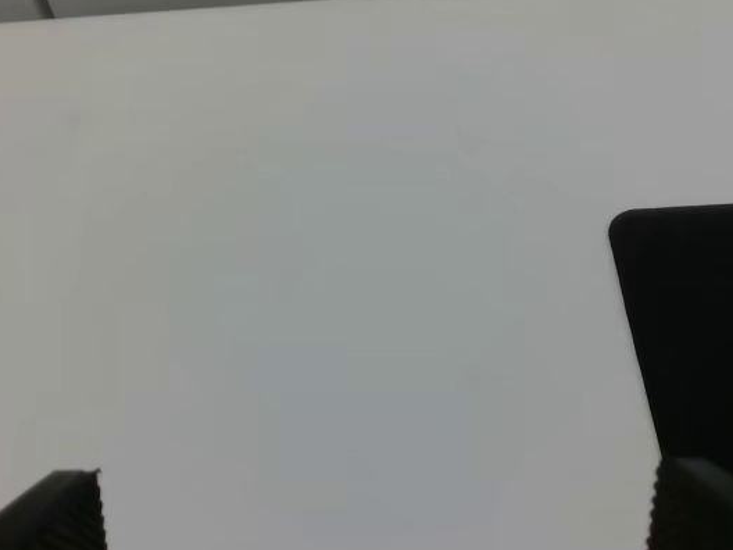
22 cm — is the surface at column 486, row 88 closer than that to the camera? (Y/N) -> N
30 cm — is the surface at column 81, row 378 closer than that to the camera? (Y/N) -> N
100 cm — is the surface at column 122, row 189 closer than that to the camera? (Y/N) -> Y
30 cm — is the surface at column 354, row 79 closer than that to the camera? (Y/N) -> N
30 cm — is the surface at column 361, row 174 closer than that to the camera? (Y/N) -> N
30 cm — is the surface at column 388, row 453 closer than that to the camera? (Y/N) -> N
